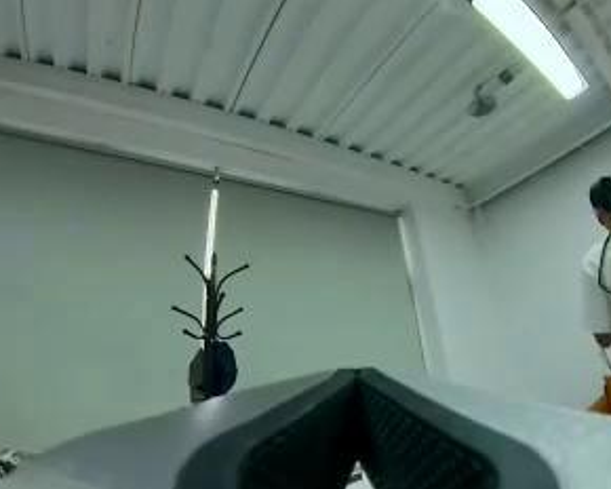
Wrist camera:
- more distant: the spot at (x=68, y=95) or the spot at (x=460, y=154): The spot at (x=460, y=154)
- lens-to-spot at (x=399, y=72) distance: 1.80 m
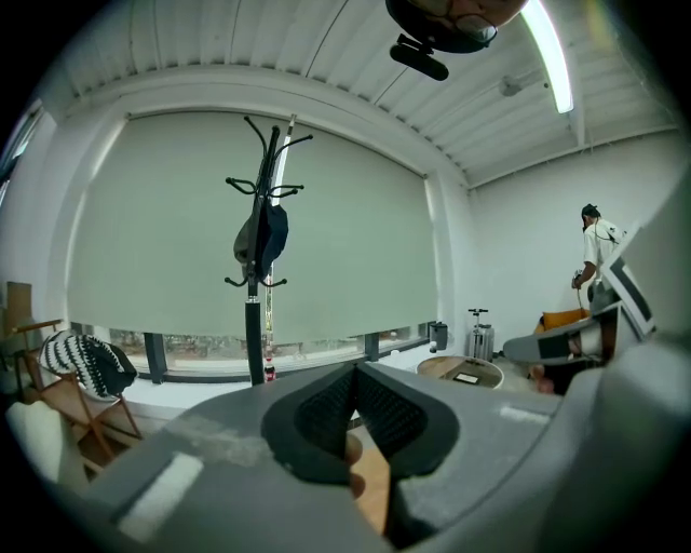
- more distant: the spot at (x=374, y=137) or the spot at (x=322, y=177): The spot at (x=374, y=137)
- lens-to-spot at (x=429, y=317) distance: 1.63 m
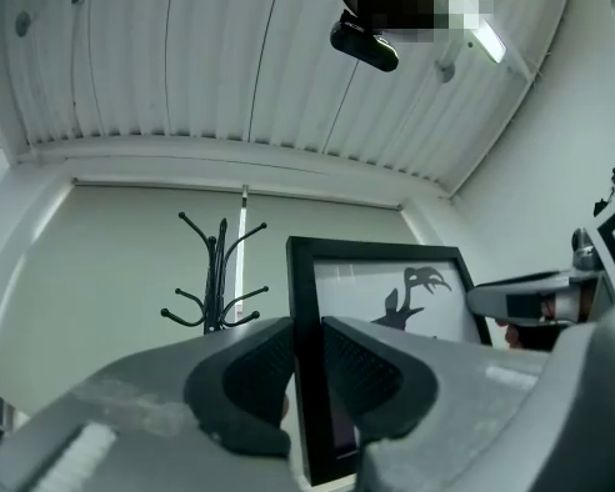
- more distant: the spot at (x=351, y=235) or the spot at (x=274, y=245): The spot at (x=351, y=235)
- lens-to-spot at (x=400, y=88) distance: 1.20 m
